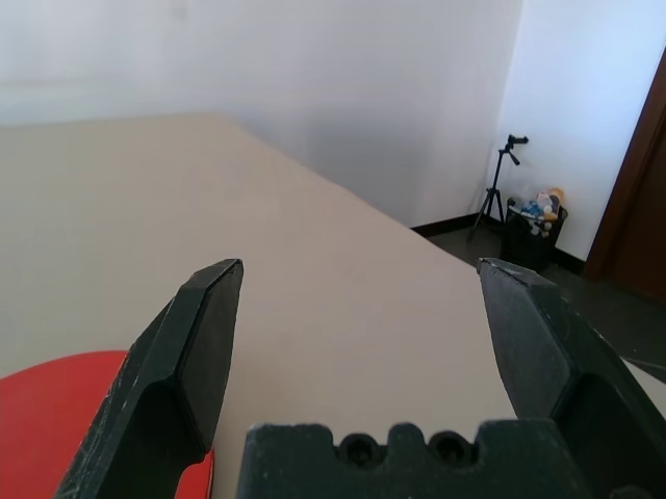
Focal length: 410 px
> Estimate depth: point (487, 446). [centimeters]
6.0 cm
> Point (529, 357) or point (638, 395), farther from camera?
point (529, 357)
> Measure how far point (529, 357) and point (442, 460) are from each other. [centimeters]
4.2 cm
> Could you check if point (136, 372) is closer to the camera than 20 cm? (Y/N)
Y
